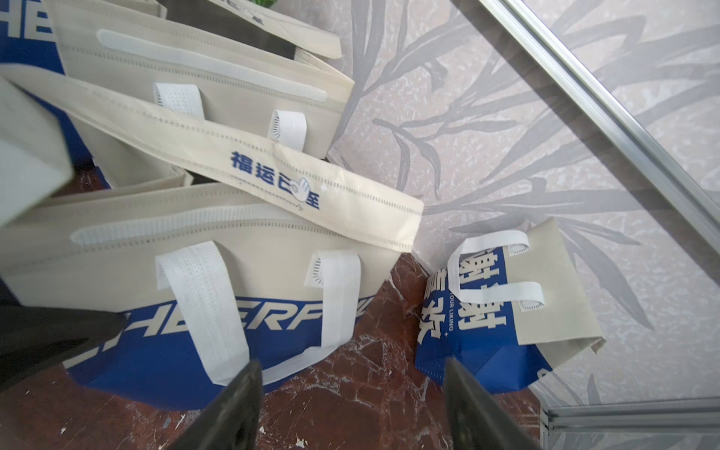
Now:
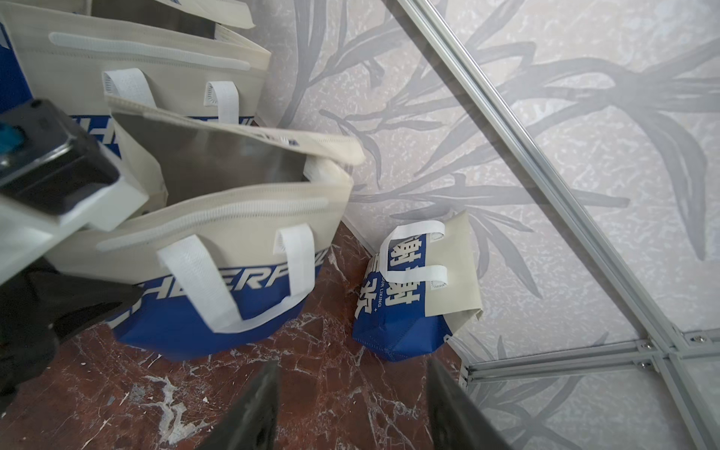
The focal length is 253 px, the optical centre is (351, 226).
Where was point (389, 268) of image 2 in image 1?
[460, 285]
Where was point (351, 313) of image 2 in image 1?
[412, 338]
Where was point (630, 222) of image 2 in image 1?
out of view
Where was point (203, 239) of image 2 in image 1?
moved
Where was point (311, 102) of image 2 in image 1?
[364, 112]
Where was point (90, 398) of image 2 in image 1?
[148, 418]
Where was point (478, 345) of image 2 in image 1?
[560, 385]
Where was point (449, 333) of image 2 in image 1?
[547, 368]
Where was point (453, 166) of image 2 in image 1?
[531, 170]
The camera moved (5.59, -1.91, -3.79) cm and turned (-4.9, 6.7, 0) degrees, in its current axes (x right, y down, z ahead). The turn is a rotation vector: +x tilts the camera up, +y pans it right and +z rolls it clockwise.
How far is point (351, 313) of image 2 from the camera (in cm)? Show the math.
Match in image 1: (412, 338)
Lens distortion: small, but non-square pixels can throw off triangulation
Depth by eye ≈ 53.5 cm
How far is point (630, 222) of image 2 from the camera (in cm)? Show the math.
Match in image 1: out of view, so can't triangulate
Depth by eye ≈ 41.6 cm
